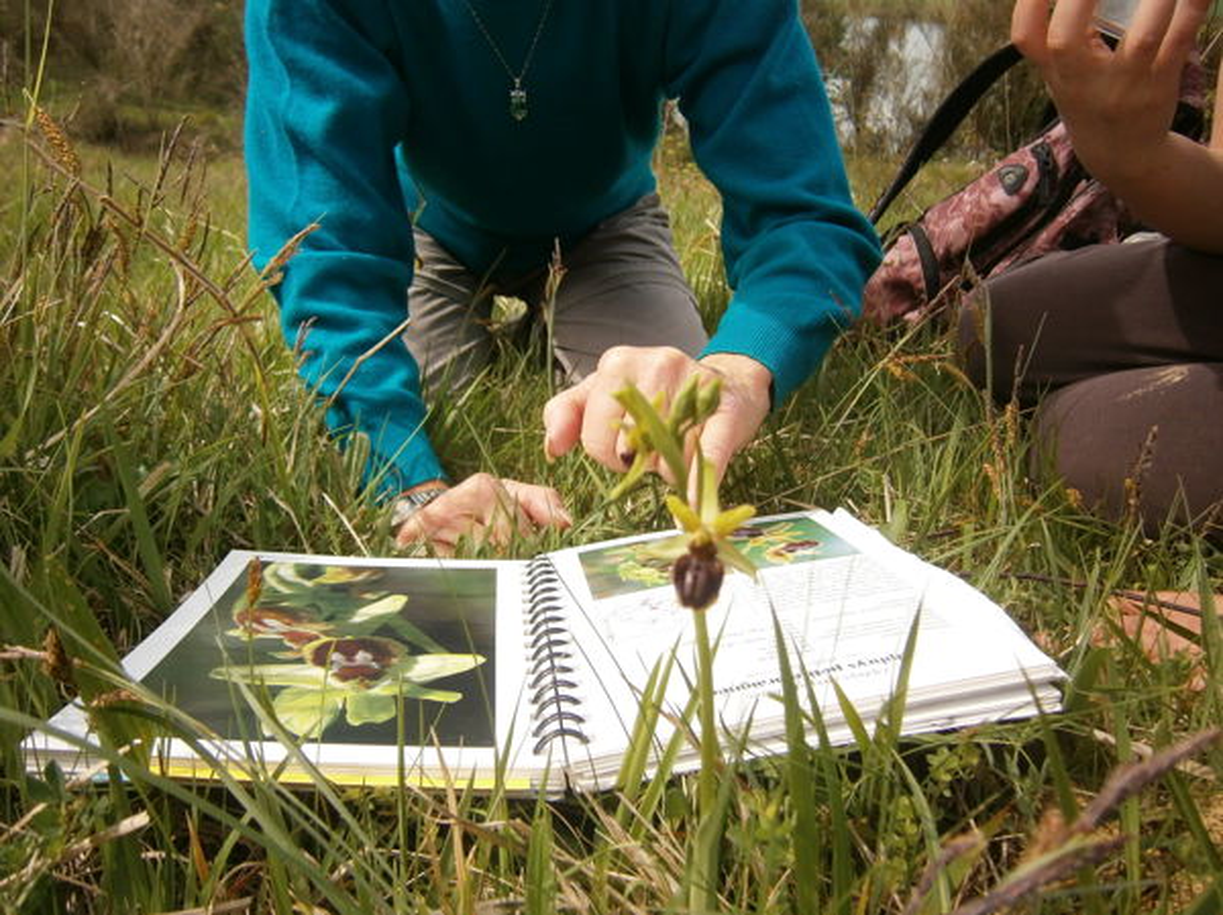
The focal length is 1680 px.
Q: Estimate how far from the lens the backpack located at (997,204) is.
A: 136.1 centimetres.
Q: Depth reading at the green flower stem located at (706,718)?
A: 56.2 centimetres.
